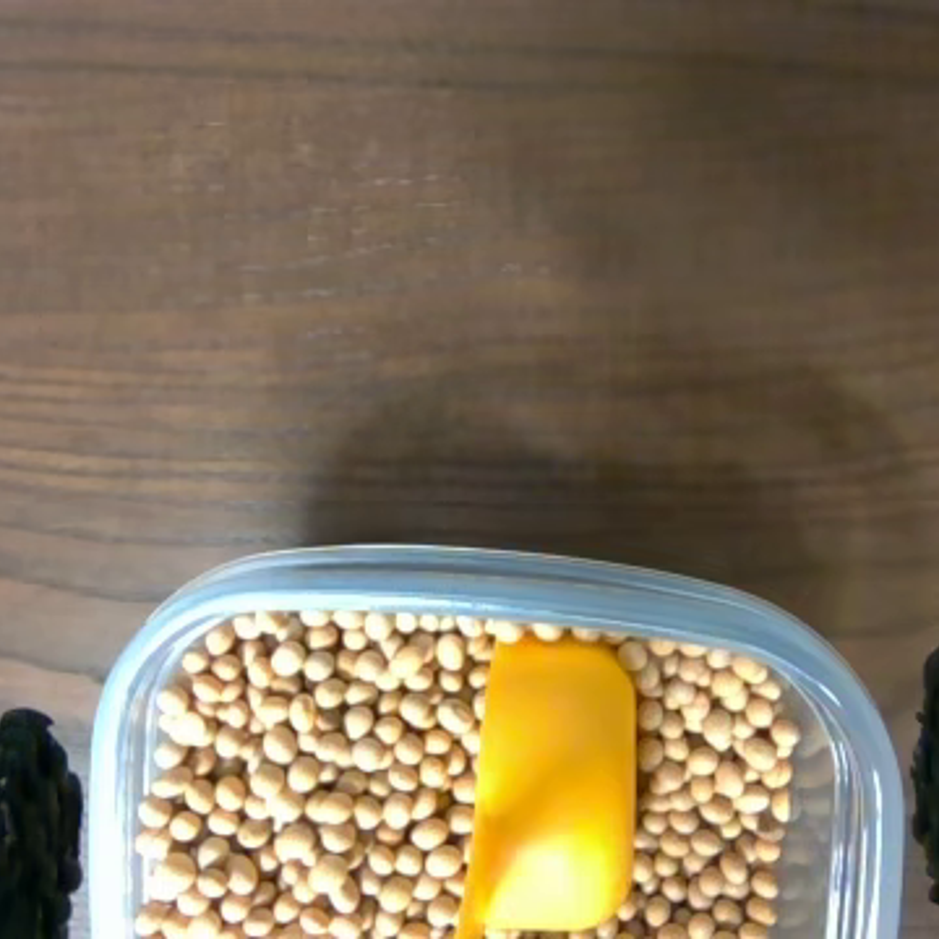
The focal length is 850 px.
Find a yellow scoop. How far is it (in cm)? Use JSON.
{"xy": [546, 885], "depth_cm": 16.1}
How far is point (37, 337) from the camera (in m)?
0.24
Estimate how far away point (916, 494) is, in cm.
21.9
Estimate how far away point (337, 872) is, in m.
0.17
